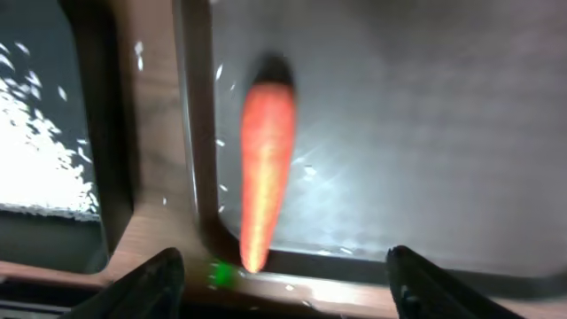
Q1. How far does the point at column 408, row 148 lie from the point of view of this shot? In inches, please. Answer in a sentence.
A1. The range from the camera to the point at column 408, row 148 is 6.9 inches.

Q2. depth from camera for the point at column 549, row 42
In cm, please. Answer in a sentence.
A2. Relative to the camera, the point at column 549, row 42 sits at a depth of 14.4 centimeters.

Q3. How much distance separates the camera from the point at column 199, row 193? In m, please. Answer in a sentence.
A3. The point at column 199, row 193 lies at roughly 0.196 meters from the camera.

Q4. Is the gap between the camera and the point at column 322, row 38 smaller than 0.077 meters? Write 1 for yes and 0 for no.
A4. 0

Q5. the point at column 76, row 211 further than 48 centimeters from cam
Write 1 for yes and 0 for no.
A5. 0

